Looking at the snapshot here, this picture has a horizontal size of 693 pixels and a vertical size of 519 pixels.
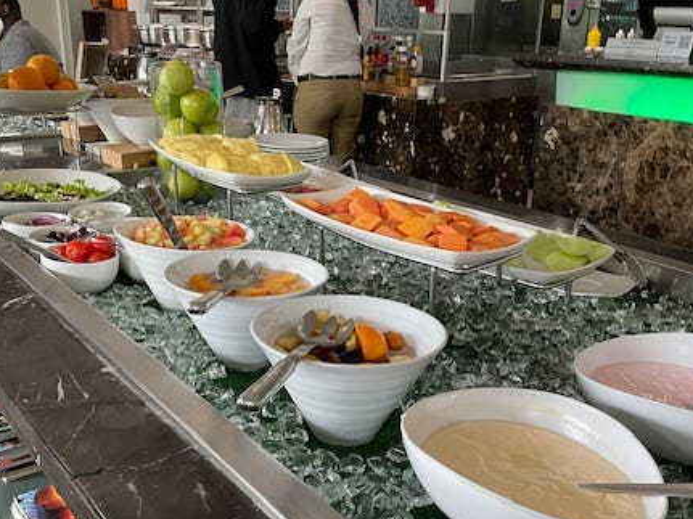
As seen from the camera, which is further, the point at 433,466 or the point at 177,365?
the point at 177,365

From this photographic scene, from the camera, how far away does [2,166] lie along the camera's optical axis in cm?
208

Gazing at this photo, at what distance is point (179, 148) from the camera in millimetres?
1464

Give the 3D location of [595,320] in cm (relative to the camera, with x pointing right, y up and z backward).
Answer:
(35, -9, -113)

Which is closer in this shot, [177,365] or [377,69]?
[177,365]

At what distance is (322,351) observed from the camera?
833 millimetres

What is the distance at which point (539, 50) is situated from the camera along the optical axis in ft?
19.7

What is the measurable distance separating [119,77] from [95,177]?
5.04 metres

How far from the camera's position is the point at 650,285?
4.10ft

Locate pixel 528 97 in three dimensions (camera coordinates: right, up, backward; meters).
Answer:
(1.09, 0.97, -4.91)

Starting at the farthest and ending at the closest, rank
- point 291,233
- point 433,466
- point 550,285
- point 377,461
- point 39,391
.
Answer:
1. point 291,233
2. point 550,285
3. point 39,391
4. point 377,461
5. point 433,466

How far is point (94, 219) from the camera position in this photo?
1447 mm

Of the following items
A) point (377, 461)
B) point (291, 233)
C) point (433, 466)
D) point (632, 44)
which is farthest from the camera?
point (632, 44)

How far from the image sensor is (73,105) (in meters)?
2.01

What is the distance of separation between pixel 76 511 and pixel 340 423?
0.87ft

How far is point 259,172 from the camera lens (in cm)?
138

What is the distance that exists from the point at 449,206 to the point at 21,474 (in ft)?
3.04

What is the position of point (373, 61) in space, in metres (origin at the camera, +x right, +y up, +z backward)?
(0.16, 1.18, -4.91)

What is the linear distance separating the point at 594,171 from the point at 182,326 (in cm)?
343

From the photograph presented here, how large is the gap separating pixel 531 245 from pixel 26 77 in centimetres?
135

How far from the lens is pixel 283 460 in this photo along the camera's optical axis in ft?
2.54

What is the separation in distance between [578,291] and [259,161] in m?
0.58

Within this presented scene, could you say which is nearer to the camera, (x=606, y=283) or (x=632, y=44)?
(x=606, y=283)
